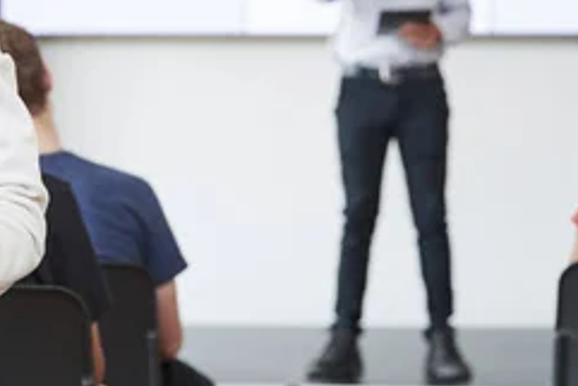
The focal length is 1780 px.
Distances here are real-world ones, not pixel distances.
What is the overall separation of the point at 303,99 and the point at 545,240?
3.33ft

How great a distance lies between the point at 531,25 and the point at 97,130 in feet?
5.32

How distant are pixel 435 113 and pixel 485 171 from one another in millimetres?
1158

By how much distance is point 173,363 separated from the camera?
3.70m

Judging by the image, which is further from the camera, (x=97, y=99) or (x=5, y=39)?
(x=97, y=99)

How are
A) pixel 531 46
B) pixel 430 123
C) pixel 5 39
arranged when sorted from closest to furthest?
pixel 5 39
pixel 430 123
pixel 531 46

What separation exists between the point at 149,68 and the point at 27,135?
4.80m

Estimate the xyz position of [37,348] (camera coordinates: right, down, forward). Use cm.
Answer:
(-36, 23, 257)

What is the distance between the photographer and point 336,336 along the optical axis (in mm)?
5369

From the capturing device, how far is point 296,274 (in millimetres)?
6577

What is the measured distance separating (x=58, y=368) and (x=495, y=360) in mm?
3228

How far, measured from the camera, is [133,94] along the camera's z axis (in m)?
6.50

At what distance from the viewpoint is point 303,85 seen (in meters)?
6.51

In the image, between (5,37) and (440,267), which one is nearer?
(5,37)

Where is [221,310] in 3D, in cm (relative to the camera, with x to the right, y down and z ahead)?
(-25, 43, 660)

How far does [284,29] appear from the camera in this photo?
6.41 metres

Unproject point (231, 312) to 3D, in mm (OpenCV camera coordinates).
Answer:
(-213, 442, 6593)

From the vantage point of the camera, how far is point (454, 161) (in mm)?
6513

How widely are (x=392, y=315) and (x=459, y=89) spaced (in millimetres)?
861

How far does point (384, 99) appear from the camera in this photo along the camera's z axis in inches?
213

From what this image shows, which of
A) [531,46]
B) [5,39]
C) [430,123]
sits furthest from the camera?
[531,46]

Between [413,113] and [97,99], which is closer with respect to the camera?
[413,113]

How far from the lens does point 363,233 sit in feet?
17.8
